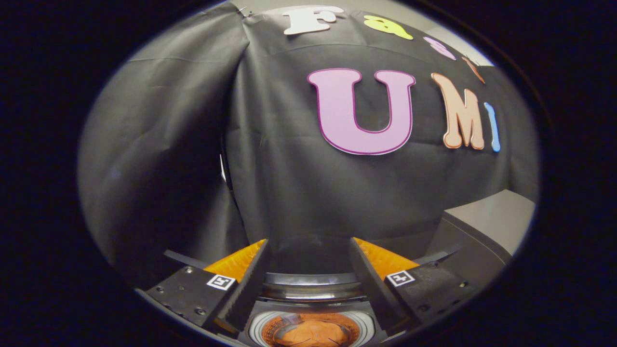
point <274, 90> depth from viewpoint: 0.295 m.
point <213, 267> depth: 0.078 m.
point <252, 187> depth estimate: 0.345 m.
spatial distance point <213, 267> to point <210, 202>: 0.303 m.
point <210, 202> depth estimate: 0.323 m.
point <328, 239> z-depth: 0.368 m.
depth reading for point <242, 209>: 0.356 m.
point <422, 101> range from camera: 0.267 m.
